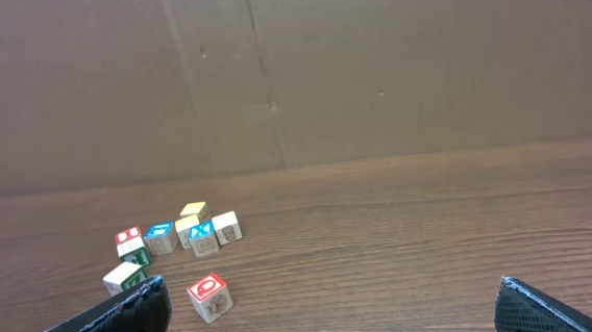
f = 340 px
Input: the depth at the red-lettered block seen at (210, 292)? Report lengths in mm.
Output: About 332mm.
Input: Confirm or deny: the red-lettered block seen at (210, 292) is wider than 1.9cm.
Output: Yes
